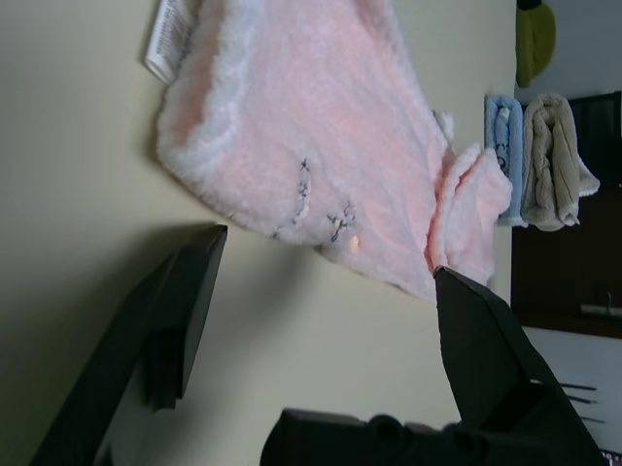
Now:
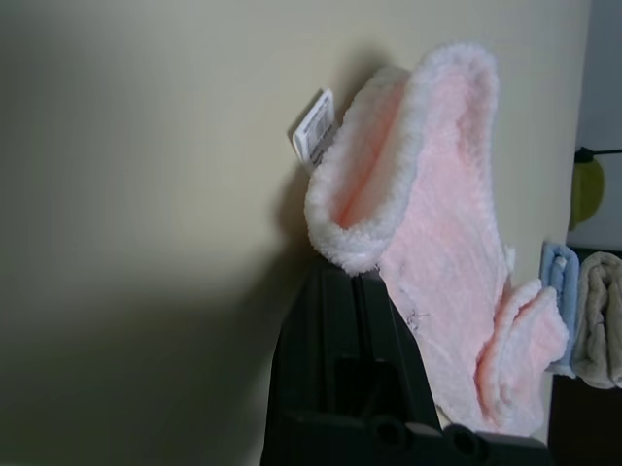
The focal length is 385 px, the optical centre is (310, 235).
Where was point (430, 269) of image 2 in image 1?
[345, 160]
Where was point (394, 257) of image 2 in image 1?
[297, 158]
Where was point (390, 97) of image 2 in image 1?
out of view
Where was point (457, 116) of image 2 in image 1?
out of view
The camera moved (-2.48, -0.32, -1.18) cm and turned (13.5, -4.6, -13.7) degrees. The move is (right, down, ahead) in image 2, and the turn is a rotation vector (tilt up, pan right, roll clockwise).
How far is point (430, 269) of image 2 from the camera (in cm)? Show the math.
In image 1: (345, 160)
Lens distortion: small
With the camera's turn undone = (345, 160) rotated by (-13.5, 4.6, 13.7) degrees = (382, 265)
Disparity in x = 382 - 430 = -48 px
Pixels from centre = 382 - 310 = 72 px
Depth = (focal length * move right - pixels from centre * move ahead) / disparity = (385 * (-2.48) - 72 * (-1.18)) / (-48) = (-954.8 - (-84.96)) / (-48) = -869.84 / (-48) = 18.1 cm
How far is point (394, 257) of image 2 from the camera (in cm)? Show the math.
In image 1: (297, 158)
Lens distortion: small
With the camera's turn undone = (297, 158) rotated by (-13.5, 4.6, 13.7) degrees = (335, 252)
Disparity in x = 335 - 394 = -59 px
Pixels from centre = 335 - 310 = 25 px
Depth = (focal length * move right - pixels from centre * move ahead) / disparity = (385 * (-2.48) - 25 * (-1.18)) / (-59) = (-954.8 - (-29.5)) / (-59) = -925.3 / (-59) = 15.7 cm
